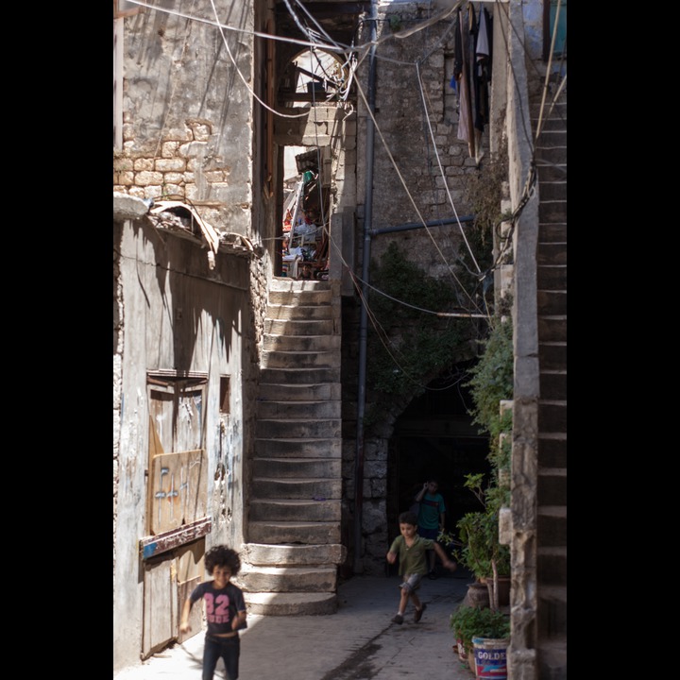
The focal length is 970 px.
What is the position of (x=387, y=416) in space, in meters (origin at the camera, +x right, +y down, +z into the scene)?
(0.71, 1.15, 14.40)

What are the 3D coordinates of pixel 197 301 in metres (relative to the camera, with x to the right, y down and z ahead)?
(-1.44, -0.39, 9.81)

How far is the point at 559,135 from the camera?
9.12 m

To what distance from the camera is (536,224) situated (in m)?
7.00

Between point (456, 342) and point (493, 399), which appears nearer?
point (493, 399)

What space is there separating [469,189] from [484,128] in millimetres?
1345

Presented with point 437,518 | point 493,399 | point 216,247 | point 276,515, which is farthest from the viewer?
point 437,518

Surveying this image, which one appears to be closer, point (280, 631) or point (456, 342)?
point (280, 631)

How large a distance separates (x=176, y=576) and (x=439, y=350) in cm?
656

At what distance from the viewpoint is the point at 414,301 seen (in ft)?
47.4

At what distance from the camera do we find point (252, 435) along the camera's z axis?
39.5ft

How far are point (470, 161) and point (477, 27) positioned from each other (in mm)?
4419

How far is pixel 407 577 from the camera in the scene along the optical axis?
1003 cm

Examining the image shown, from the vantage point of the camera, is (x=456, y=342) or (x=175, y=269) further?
(x=456, y=342)

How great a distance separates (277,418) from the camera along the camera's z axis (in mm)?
12430

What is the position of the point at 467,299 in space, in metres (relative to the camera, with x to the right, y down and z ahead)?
(1.90, -0.60, 14.43)

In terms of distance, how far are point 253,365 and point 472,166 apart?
4.85 m

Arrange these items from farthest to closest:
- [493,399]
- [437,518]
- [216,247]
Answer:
[437,518], [216,247], [493,399]

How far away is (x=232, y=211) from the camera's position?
1162 cm

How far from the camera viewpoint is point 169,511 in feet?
28.2

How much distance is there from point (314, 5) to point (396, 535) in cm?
842

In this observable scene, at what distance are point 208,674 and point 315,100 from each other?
13.8 metres

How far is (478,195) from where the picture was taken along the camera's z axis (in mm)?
9875
